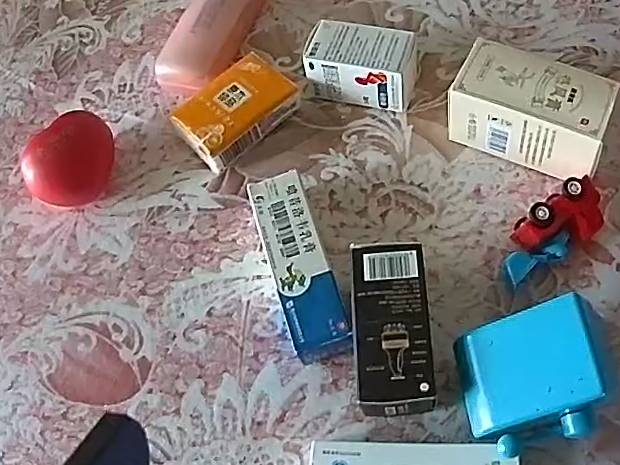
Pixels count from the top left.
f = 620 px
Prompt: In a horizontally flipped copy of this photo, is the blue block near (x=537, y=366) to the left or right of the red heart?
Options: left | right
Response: left

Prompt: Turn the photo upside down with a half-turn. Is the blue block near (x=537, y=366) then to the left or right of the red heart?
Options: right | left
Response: left

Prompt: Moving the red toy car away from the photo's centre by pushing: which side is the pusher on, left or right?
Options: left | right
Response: left

